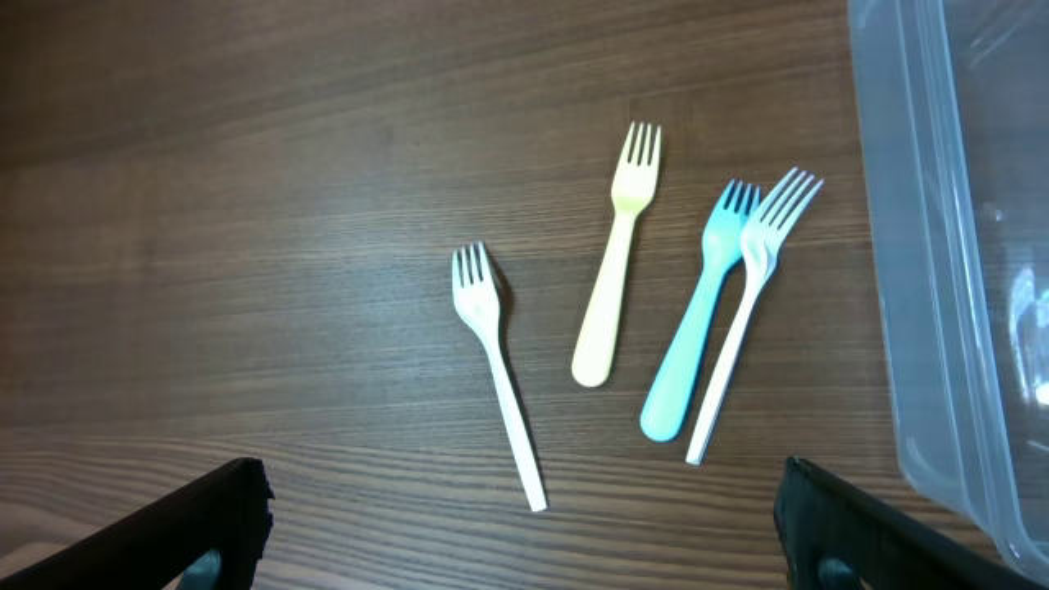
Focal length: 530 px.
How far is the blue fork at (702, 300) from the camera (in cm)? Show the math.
Real size ≈ 15.8 cm
Opposite edges: (654, 440), (743, 185)
Apparent size = sqrt((743 - 654)^2 + (440 - 185)^2) = 270 px
Distance from the camera = focal length * real size / apparent size = 530 * 15.8 / 270 = 31.0 cm
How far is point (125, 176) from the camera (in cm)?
42.9
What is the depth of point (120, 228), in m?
0.422
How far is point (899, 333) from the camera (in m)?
0.282
